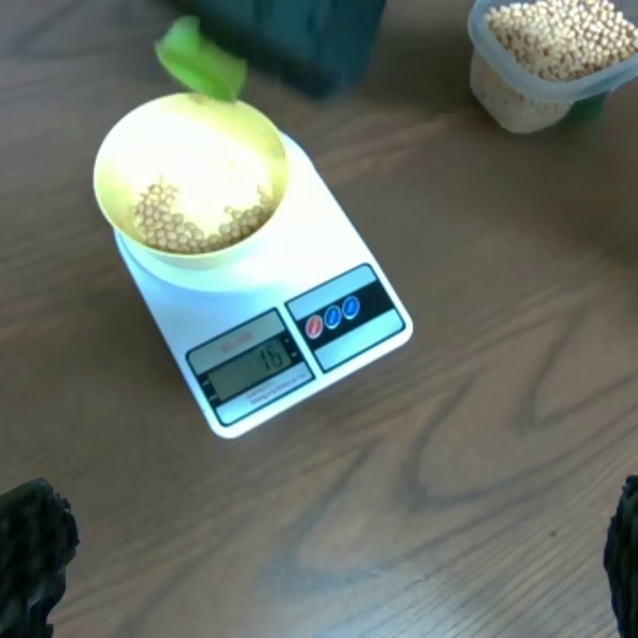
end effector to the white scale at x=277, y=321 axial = 27.3 cm
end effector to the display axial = 25.5 cm
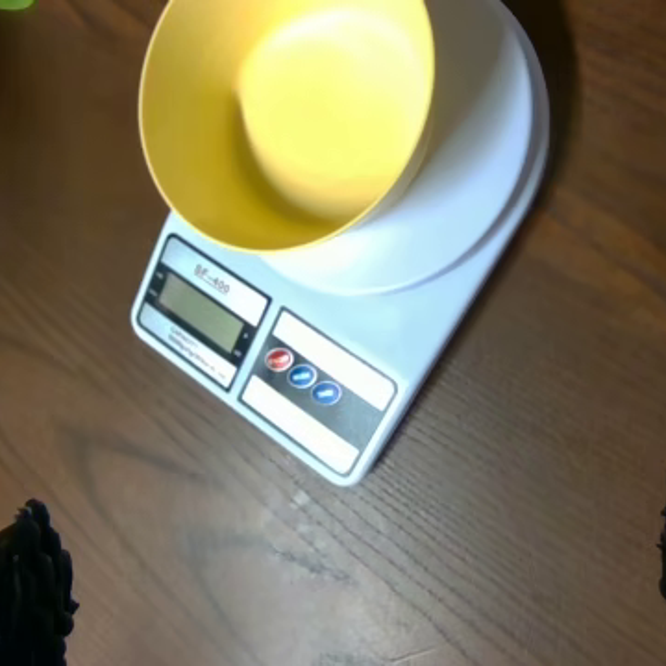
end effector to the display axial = 21.2 cm
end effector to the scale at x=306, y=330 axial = 18.3 cm
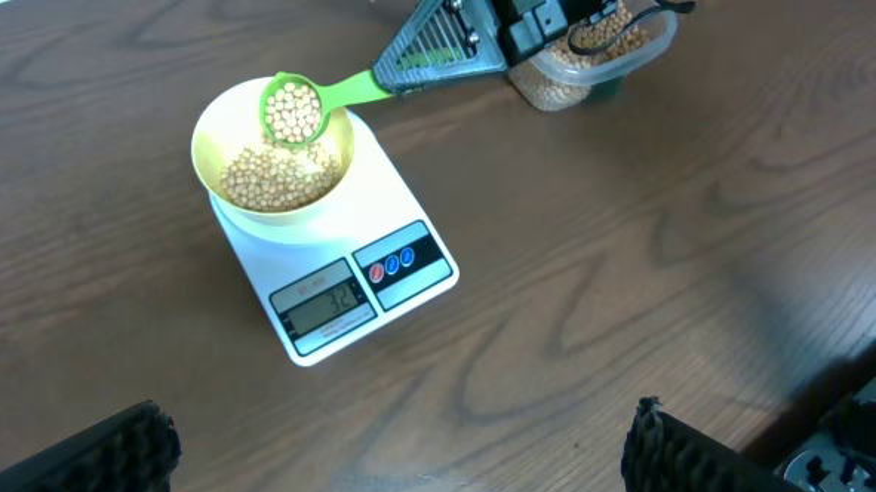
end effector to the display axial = 25.3 cm
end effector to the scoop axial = 25.0 cm
